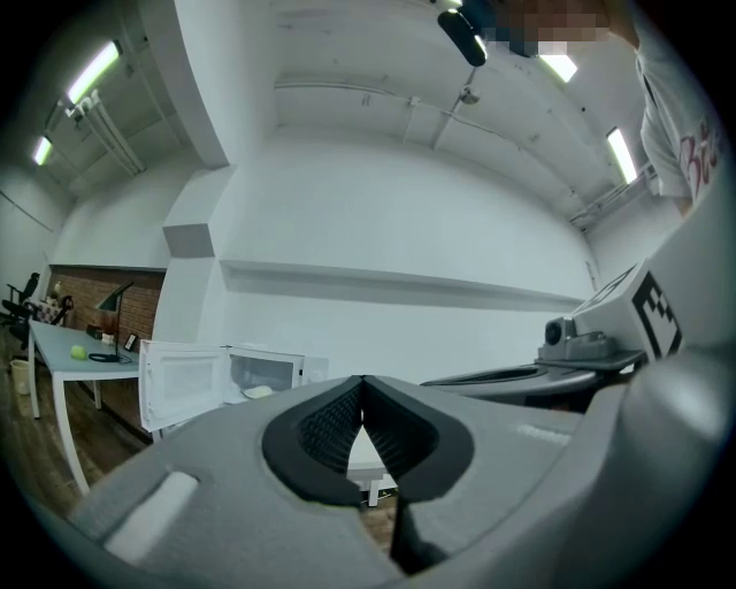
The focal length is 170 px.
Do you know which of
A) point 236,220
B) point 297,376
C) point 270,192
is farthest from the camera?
point 270,192

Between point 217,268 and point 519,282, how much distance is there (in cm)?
222.8

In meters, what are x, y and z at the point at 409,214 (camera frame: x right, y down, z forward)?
(0.318, -0.559, 1.172)

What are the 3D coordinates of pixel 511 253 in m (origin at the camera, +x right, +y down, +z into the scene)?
(1.314, -0.346, 1.285)

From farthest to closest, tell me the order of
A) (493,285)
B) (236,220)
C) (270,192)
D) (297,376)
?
1. (493,285)
2. (270,192)
3. (236,220)
4. (297,376)

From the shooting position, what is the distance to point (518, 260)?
1.281m

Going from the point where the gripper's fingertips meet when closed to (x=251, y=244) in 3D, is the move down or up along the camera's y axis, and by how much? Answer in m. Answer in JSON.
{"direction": "up", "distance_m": 0.338}

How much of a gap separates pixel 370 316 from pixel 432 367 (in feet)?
1.752

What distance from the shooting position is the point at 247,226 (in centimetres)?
94.3

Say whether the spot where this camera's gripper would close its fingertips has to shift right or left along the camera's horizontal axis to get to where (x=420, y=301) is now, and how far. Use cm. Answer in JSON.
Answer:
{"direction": "right", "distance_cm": 36.5}

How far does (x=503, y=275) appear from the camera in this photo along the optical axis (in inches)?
46.57

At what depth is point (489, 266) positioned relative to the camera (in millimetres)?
1176

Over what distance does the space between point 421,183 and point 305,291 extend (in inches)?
50.64

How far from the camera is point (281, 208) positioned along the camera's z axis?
101.4cm

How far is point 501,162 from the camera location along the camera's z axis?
158.6 cm

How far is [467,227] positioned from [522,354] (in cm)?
123.9

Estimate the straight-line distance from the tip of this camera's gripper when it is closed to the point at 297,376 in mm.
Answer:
633

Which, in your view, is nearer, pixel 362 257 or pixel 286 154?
pixel 362 257

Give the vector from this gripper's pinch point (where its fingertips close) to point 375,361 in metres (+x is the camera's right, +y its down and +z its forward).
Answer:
(0.050, 0.369, 0.892)

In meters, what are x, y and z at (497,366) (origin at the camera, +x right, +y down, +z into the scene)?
(1.045, 0.594, 1.125)

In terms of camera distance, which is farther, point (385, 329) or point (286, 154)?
point (286, 154)

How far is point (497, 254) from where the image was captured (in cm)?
123.6

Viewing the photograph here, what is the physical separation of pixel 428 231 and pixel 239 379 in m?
1.430

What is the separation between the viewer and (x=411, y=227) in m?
1.137

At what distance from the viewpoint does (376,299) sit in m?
1.112

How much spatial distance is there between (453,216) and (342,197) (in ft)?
2.909

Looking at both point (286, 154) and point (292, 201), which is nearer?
point (292, 201)
